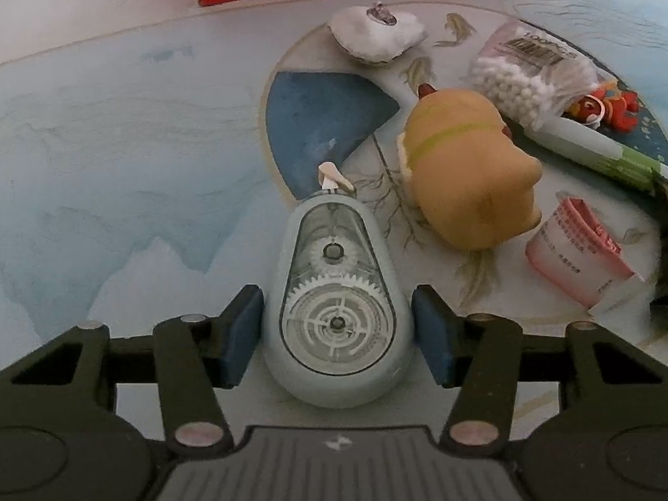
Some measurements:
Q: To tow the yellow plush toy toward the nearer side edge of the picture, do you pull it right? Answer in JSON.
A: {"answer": "yes"}
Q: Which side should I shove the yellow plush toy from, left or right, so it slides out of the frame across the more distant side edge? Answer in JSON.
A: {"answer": "right"}
